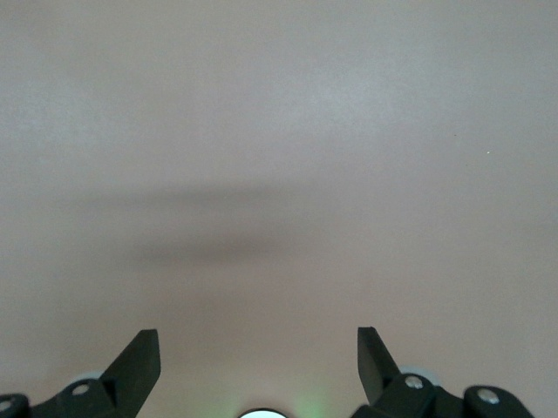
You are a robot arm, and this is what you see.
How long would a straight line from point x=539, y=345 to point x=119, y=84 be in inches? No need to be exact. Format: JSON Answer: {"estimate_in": 36}
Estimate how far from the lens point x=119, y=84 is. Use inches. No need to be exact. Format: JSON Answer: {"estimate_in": 23}
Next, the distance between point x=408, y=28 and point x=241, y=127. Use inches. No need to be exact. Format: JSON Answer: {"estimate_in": 12}
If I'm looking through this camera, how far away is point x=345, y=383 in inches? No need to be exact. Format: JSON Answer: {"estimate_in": 27}
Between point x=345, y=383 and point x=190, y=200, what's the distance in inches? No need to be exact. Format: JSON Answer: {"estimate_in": 19}
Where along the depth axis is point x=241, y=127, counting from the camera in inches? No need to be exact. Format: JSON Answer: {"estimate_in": 23}
